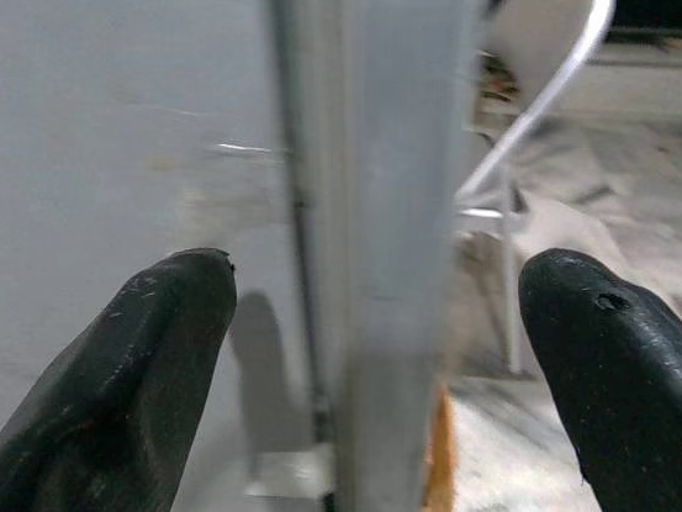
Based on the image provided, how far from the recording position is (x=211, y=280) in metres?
0.095

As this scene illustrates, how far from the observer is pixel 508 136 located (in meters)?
0.784

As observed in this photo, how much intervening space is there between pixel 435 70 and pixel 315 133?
0.107ft

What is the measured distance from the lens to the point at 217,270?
101 mm

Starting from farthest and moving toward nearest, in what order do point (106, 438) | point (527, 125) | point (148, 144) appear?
point (527, 125) > point (148, 144) > point (106, 438)

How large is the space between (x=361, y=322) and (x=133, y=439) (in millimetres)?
100

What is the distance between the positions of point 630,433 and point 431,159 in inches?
3.12

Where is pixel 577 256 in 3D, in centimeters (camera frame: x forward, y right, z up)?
(9.2, 4.4, 0.0)

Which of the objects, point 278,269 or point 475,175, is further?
point 475,175

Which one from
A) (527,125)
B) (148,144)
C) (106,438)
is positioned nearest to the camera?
(106,438)

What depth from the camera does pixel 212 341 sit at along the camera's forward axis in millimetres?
95

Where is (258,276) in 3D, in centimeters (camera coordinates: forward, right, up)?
(14.3, -2.3, -0.6)

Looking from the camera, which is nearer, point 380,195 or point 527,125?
point 380,195

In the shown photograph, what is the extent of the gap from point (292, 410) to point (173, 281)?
120 millimetres

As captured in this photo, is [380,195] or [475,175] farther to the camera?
[475,175]

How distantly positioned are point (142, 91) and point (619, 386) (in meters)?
0.112

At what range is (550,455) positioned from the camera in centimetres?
92.0

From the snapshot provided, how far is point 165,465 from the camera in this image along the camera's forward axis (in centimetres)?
7.3

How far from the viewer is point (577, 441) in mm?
83

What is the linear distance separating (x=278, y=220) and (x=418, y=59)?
52 mm

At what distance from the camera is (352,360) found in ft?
0.547

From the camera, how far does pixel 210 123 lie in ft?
0.384

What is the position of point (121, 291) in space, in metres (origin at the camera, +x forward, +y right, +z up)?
(0.076, -0.033, -0.005)
